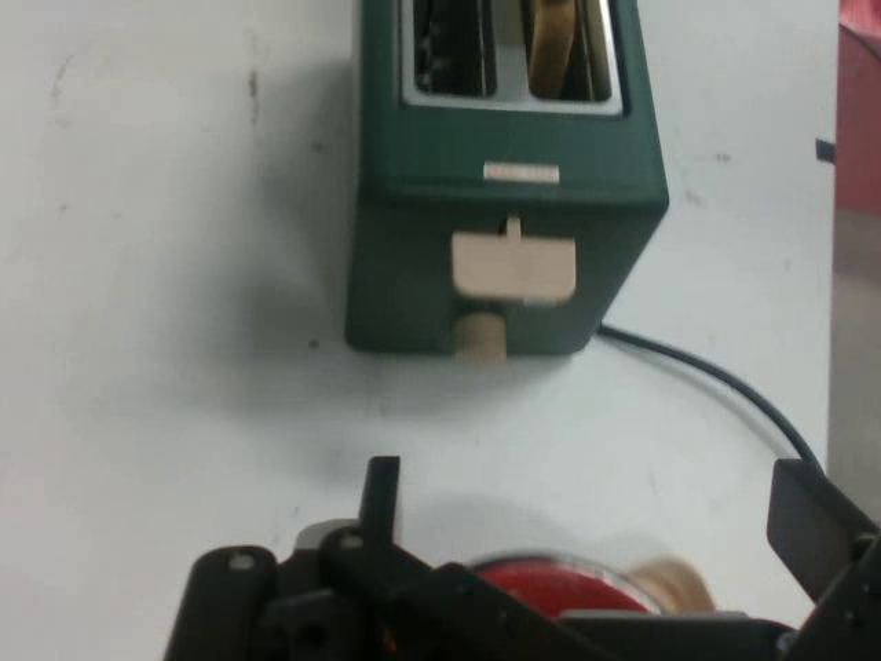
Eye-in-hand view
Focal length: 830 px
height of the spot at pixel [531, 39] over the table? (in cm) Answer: 14.8 cm
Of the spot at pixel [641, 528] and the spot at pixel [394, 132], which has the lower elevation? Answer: The spot at pixel [641, 528]
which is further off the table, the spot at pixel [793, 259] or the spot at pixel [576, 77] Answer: The spot at pixel [576, 77]
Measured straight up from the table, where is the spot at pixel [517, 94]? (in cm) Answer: 15.6 cm
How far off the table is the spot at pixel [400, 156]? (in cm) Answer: 15.6 cm
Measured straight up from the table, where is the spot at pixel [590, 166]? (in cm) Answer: 15.7 cm
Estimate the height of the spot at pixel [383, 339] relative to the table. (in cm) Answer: 2.6 cm
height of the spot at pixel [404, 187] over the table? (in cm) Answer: 15.4 cm
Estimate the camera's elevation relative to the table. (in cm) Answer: 42.3 cm
